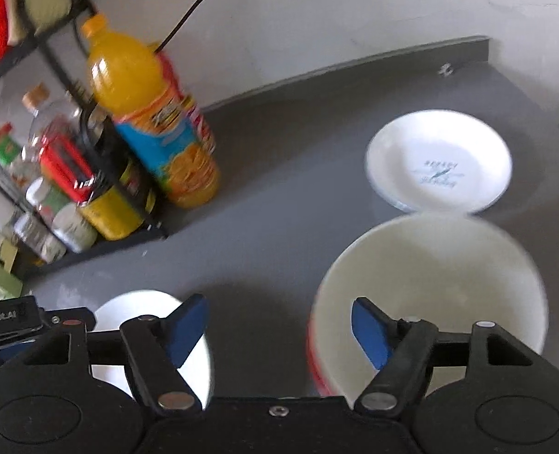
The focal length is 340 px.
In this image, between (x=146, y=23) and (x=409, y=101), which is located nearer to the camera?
(x=146, y=23)

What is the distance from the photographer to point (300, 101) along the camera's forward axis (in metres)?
0.54

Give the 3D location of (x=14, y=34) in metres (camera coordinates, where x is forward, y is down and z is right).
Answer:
(0.230, -0.197, -0.273)

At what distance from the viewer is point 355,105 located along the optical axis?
50.6cm

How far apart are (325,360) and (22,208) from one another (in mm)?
551

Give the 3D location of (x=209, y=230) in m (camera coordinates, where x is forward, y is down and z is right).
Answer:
(0.442, 0.004, -0.091)

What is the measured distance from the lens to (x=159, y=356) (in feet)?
0.23

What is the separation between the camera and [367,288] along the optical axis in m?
0.24

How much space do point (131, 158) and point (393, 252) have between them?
36.1 cm

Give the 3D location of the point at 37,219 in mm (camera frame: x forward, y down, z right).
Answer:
(464, -11, -401)

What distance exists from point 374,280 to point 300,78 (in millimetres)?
392

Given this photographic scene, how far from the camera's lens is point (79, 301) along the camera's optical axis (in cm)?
44.2

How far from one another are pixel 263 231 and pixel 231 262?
54mm

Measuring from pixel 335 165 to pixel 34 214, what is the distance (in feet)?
1.60

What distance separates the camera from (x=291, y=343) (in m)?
0.32

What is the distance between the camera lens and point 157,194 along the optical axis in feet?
1.59

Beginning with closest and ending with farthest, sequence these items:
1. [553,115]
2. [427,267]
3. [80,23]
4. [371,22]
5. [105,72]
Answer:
1. [427,267]
2. [105,72]
3. [80,23]
4. [371,22]
5. [553,115]

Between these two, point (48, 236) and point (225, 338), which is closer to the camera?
point (225, 338)

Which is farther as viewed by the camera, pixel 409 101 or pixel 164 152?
pixel 409 101

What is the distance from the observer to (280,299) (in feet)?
1.16

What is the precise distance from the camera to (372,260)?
242 mm

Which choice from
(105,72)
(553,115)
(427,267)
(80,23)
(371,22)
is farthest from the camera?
(553,115)

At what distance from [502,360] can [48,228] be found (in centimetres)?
60.1
